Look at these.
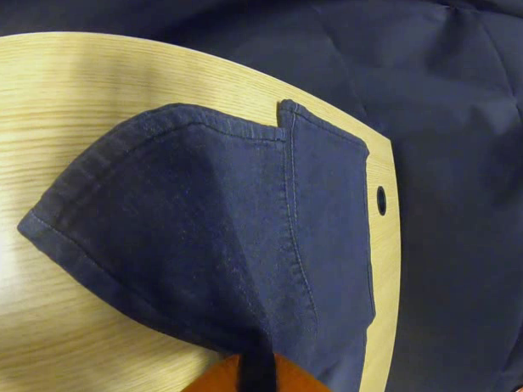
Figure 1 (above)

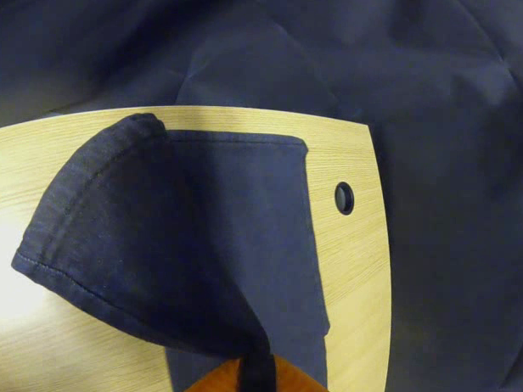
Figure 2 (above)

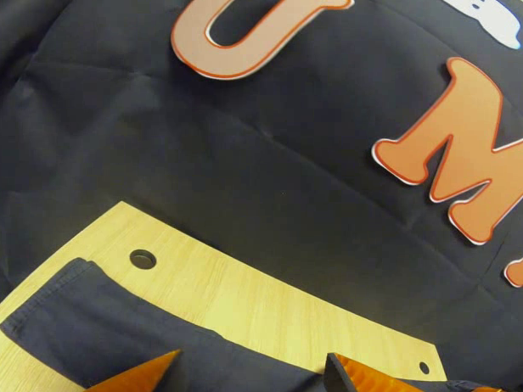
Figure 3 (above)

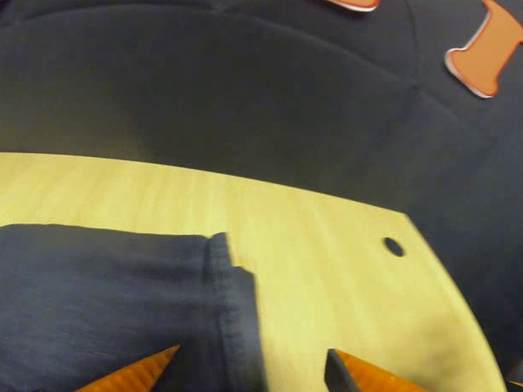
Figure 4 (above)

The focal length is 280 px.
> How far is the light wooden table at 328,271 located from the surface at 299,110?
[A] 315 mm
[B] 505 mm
[A]
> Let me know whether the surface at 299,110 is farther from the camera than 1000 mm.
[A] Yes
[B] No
[B]
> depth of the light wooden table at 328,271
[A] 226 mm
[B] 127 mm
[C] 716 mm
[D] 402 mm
[D]
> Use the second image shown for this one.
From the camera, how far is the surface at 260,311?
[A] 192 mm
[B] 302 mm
[B]
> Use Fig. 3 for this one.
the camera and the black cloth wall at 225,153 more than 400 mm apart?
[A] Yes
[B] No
[A]
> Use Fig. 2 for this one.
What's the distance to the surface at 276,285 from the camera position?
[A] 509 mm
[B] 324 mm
[B]
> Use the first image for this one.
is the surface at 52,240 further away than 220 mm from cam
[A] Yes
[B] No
[B]
